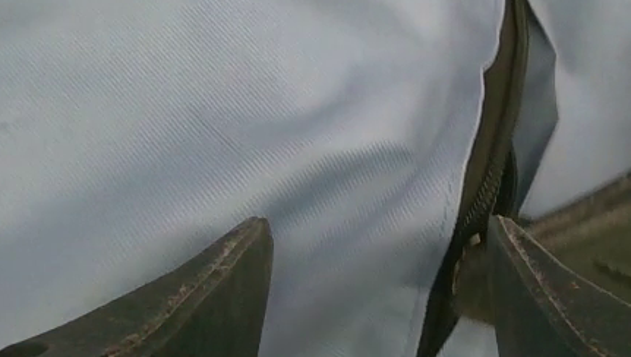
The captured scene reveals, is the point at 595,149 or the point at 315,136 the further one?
the point at 595,149

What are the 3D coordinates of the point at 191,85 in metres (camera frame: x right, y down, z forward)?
(-0.036, -0.027, 0.192)

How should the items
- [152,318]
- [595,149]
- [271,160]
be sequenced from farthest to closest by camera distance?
[595,149] > [271,160] > [152,318]

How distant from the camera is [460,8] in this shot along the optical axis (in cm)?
20.0

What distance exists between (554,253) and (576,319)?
66mm

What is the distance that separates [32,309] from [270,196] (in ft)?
0.23

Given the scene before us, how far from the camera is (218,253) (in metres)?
0.12

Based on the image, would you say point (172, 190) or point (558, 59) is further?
point (558, 59)

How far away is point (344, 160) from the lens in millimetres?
189

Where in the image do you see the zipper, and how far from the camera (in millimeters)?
(497,109), 197 millimeters

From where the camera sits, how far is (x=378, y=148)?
190 millimetres

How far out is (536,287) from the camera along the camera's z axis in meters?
0.10

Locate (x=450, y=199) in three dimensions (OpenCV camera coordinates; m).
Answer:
(0.042, 0.007, 0.193)

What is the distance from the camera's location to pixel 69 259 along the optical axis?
7.50 inches

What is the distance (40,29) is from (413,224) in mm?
125

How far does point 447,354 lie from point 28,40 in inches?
6.28

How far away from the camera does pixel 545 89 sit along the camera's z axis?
26.3cm

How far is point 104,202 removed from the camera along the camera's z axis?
19.2 cm
